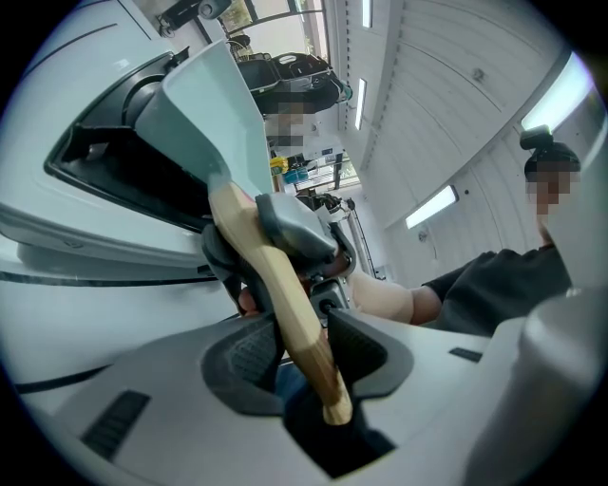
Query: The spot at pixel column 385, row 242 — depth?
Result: 3.51 m
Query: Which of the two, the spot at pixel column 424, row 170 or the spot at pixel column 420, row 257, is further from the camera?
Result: the spot at pixel column 420, row 257
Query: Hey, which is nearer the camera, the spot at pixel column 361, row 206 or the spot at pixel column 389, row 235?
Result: the spot at pixel column 389, row 235
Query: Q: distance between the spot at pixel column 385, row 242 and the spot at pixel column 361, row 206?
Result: 1.52 m
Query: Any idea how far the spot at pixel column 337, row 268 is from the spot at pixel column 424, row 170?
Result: 2.67 m
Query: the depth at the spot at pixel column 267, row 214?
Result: 0.08 m
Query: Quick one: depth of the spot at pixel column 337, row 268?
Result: 0.17 m
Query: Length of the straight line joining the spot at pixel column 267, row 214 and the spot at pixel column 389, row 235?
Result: 4.15 m
